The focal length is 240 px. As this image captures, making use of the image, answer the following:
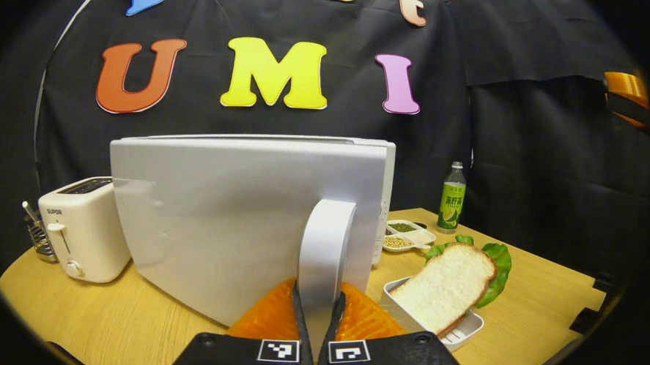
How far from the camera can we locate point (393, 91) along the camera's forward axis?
2.577 feet

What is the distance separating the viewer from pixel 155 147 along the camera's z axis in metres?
0.157

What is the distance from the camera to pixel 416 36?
2.689 feet

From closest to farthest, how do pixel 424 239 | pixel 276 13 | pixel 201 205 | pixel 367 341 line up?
pixel 367 341
pixel 201 205
pixel 424 239
pixel 276 13

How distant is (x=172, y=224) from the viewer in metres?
0.170

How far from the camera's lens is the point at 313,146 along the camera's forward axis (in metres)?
0.129

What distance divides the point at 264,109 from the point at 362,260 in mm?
662

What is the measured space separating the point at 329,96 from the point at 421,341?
0.789m

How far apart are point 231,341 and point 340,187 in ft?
0.333

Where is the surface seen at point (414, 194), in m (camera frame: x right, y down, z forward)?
(0.338, 0.054, 0.840)

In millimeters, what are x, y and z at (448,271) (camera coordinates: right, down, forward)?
(134, 110, 211)

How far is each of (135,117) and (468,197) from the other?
1.354 meters

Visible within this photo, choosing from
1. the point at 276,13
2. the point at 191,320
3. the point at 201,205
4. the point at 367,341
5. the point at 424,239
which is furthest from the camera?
the point at 276,13

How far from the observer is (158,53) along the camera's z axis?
0.500 metres

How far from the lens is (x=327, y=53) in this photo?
0.716 m

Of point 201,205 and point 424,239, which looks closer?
point 201,205

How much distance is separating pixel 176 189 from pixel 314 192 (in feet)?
0.375

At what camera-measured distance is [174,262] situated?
0.186 meters

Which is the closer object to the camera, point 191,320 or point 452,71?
point 191,320

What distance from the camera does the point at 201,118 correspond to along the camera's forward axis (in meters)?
0.613

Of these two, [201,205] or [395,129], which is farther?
[395,129]

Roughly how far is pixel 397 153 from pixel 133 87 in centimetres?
95.5

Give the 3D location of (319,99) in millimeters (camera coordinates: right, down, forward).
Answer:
(-16, -315, 734)
